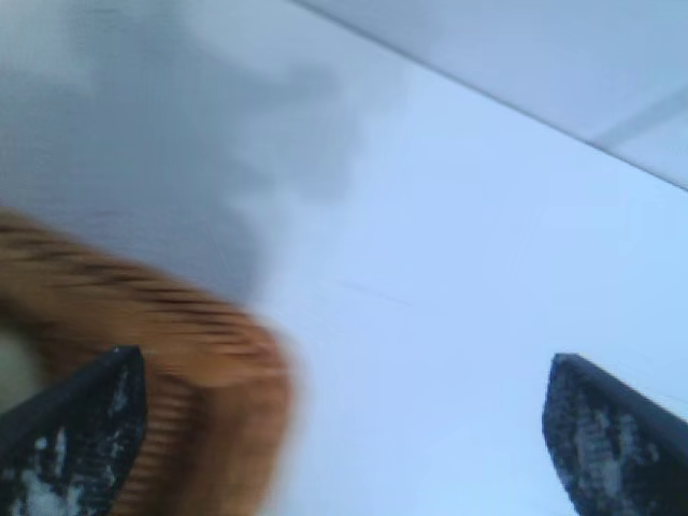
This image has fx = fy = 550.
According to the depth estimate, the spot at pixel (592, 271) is 11.4 inches from the camera.
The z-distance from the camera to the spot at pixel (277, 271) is 10.7 inches.
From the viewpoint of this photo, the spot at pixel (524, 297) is 11.1 inches away.
